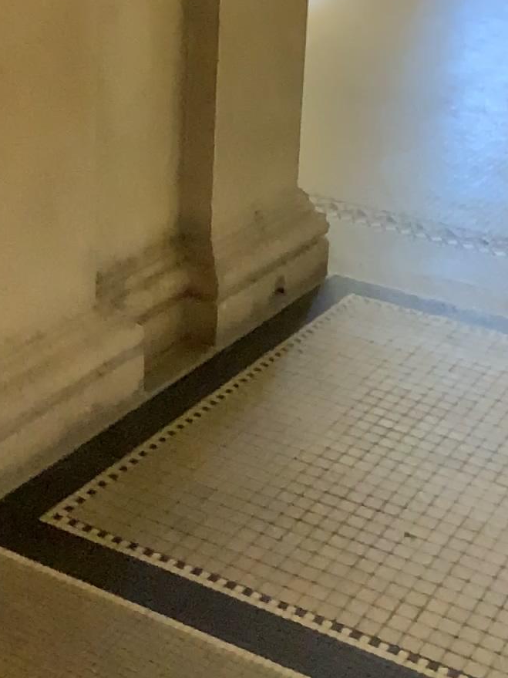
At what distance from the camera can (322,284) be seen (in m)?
4.04

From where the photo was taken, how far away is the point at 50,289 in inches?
119

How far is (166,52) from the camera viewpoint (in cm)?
329

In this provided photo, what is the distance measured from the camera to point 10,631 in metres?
2.42

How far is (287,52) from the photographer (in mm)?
3754

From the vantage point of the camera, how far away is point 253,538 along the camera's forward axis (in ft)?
9.00

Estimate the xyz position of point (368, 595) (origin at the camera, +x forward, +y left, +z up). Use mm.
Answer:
(2567, -233, -514)

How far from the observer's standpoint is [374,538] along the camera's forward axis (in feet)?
9.04

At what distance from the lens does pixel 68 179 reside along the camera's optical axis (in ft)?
9.77

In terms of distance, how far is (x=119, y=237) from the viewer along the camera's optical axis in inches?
129

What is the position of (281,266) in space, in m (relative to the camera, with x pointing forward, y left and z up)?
(3.87, -0.09, 0.23)
